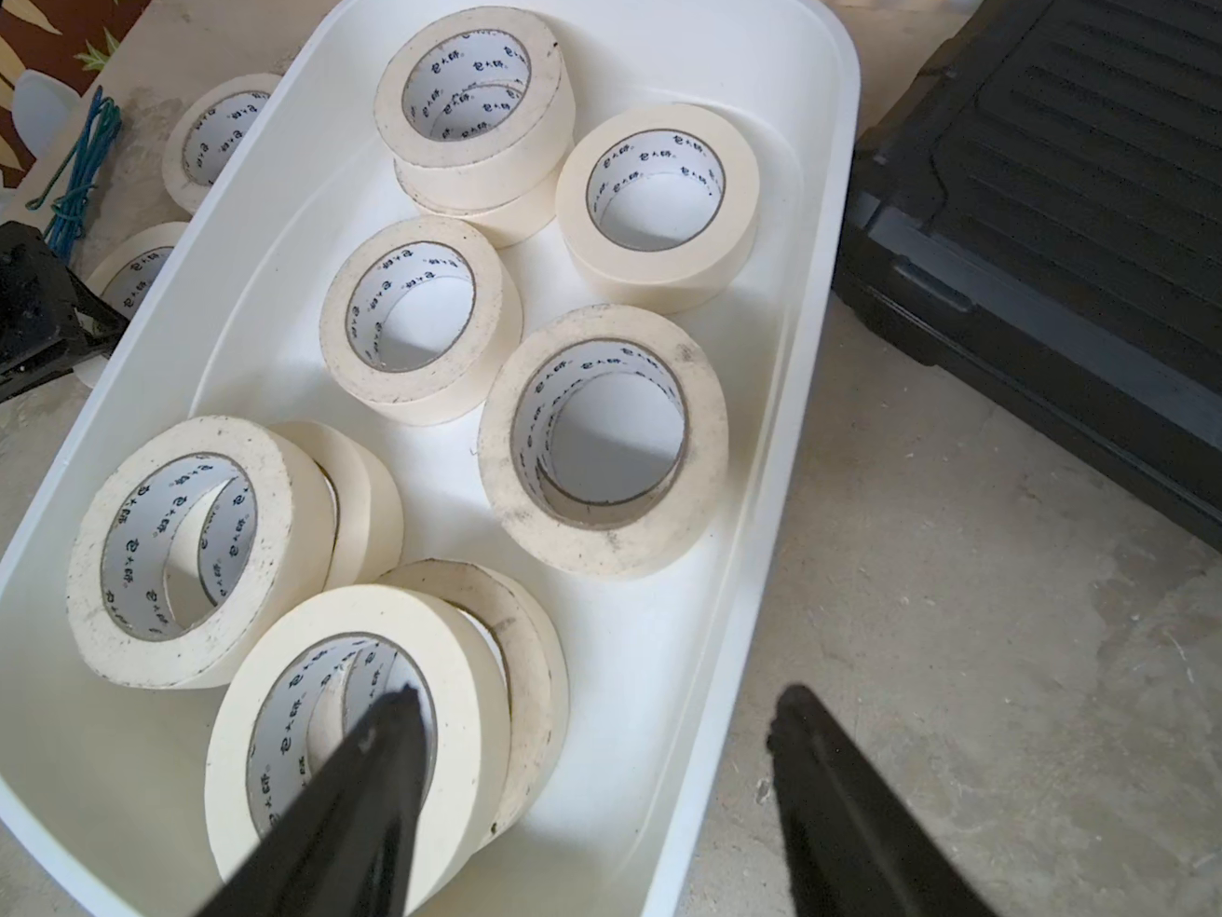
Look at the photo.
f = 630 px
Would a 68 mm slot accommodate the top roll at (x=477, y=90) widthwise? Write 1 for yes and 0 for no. 0
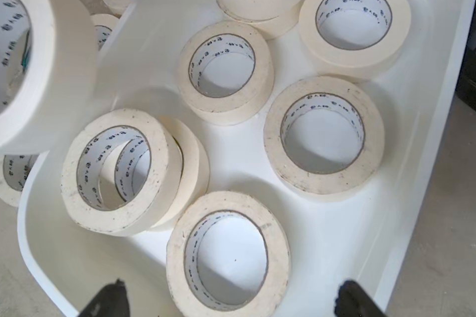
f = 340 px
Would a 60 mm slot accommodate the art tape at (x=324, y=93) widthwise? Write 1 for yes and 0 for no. 0
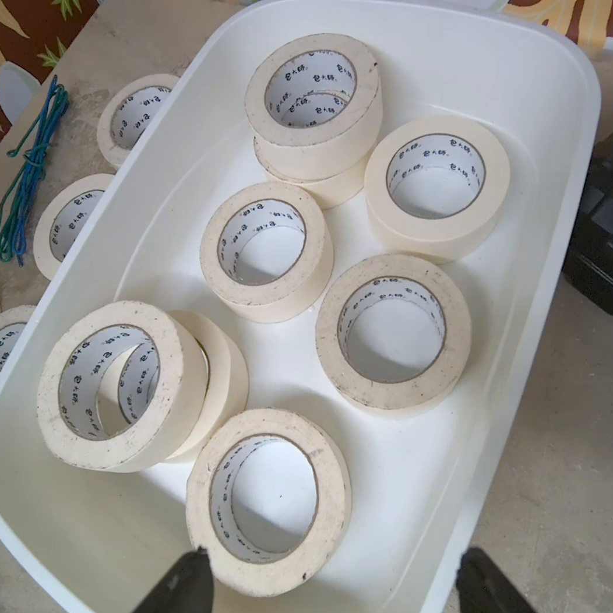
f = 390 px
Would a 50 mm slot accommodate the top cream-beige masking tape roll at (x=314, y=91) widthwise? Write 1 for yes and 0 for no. 0
